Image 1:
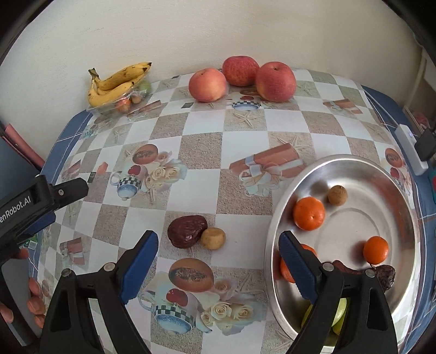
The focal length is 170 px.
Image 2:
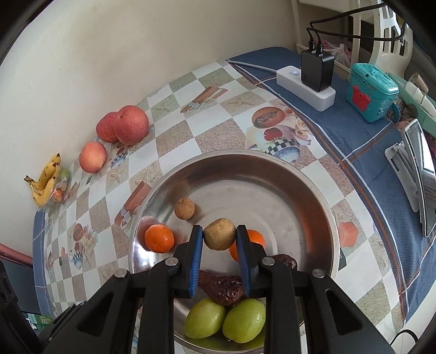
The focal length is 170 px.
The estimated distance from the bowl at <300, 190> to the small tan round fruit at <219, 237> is 10.0 cm.
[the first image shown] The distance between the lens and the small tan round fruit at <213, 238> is 16.1 cm.
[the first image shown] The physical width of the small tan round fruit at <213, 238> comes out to 2.4 cm.
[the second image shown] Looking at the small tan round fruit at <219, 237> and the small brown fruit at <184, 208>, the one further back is the small brown fruit.
